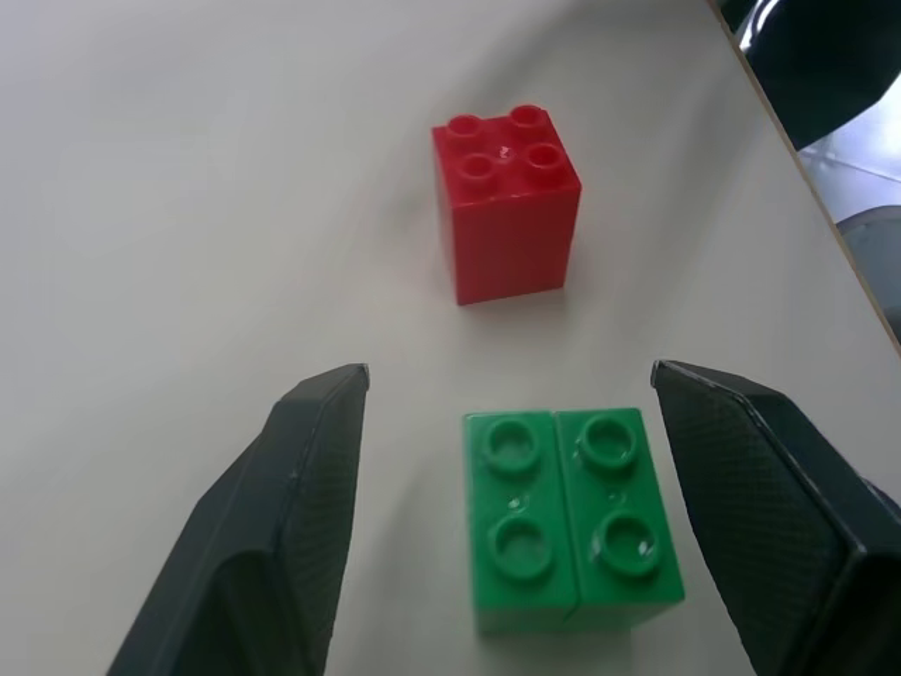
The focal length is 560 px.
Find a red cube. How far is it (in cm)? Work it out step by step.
Position in the image: (506, 217)
Edge pixels: (500, 117), (526, 294)
Size in the image = √((526 − 500)² + (294 − 117)²) = 179 px
Actual size ≈ 4.6 cm
Distance from the camera = focal length × actual size ÷ size in the image = 560 × 4.6 ÷ 179 = 14.4 cm
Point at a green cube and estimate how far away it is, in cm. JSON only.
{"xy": [576, 514], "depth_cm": 9.0}
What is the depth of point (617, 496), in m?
0.091
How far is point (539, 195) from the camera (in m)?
0.128
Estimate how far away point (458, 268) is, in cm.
14.2
